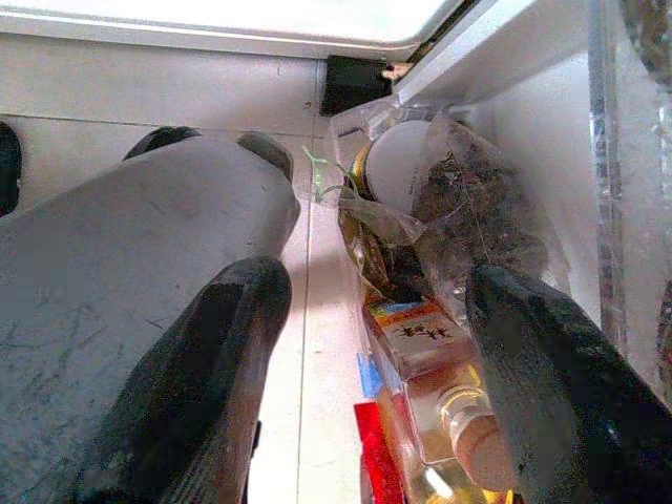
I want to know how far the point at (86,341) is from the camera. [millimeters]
Around 81 mm.

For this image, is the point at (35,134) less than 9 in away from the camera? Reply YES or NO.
NO.

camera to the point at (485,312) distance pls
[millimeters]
Around 94 mm.

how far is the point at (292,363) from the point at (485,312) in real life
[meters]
Around 0.521 m.

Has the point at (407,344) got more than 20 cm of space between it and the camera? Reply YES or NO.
YES.

